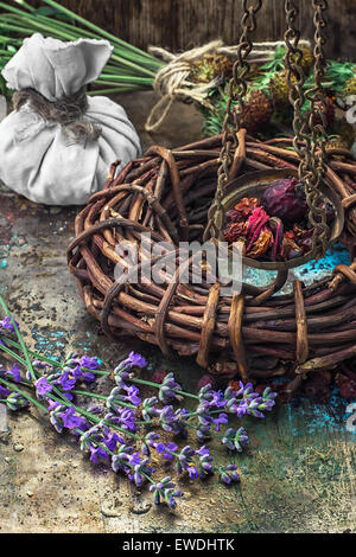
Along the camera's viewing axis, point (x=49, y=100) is 31.3 inches out.
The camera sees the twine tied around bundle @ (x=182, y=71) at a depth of 33.0 inches.
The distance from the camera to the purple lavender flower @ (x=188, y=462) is 24.8 inches.
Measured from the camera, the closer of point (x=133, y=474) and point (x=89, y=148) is point (x=133, y=474).
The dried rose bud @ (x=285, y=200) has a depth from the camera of 27.2 inches.
